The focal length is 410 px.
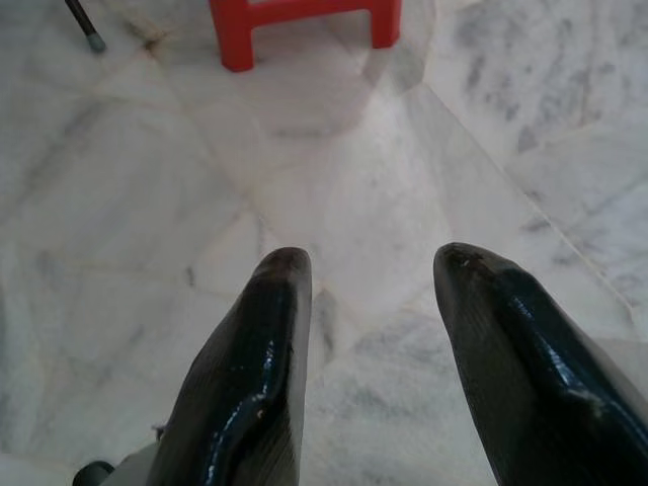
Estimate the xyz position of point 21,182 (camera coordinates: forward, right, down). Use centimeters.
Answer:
(79.4, -58.7, -11.3)

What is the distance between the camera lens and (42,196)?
2.583 ft

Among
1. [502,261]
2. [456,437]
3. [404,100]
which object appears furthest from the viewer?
[404,100]

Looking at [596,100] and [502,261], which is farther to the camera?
[596,100]

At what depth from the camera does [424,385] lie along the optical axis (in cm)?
64.9

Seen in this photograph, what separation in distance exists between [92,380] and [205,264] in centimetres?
25.8

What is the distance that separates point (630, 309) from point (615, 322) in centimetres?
3.6

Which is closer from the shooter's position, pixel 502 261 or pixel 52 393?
pixel 502 261

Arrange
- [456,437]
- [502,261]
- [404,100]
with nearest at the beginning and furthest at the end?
[502,261] < [456,437] < [404,100]

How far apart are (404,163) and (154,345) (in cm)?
53.0

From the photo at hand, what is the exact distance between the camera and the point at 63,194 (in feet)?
2.58

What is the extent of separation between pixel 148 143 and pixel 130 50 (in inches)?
7.91

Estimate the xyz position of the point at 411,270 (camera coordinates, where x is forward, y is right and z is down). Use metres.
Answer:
(0.687, 0.146, 0.051)

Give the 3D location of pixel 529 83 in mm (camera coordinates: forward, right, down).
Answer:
(790, 397, -304)

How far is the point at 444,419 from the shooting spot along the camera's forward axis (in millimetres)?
638

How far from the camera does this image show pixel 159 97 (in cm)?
80.6

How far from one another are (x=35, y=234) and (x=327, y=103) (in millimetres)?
602

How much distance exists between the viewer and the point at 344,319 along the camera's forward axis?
26.46 inches

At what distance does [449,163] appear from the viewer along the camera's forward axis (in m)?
0.73

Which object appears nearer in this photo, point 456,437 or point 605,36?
point 456,437

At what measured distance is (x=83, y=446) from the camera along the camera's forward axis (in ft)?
2.15

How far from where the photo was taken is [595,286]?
2.276 ft

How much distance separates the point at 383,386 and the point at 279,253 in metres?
0.62
